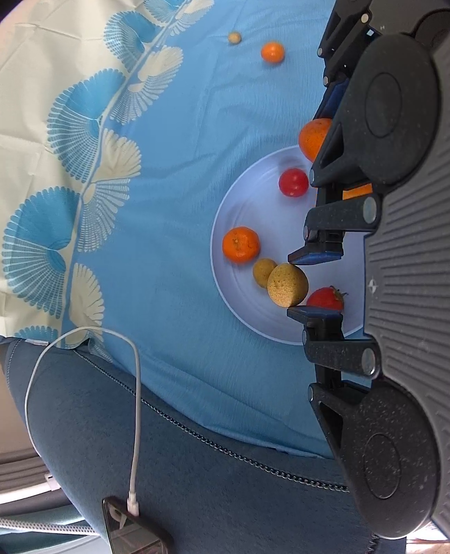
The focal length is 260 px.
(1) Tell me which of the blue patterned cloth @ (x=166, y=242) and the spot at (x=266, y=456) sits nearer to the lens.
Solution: Going with the spot at (x=266, y=456).
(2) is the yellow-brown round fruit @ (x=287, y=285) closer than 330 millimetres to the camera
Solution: Yep
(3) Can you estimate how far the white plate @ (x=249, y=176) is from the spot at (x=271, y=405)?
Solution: It comes to 243 millimetres.
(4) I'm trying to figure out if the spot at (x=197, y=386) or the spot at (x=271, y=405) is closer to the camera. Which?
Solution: It looks like the spot at (x=271, y=405) is nearer.
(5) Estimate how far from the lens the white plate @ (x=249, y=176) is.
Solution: Around 261 millimetres.
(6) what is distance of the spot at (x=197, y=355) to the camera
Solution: 299 millimetres.
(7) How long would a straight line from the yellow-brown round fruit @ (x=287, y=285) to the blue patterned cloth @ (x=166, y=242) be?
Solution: About 242 millimetres apart.
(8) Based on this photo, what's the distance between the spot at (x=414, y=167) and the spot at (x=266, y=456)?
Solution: They're about 272 millimetres apart.
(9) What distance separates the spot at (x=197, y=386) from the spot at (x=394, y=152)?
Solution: Around 304 millimetres, point to point.
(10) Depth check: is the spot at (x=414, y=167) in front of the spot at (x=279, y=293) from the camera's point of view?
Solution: Yep
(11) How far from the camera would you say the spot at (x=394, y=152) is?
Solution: Roughly 46 millimetres.
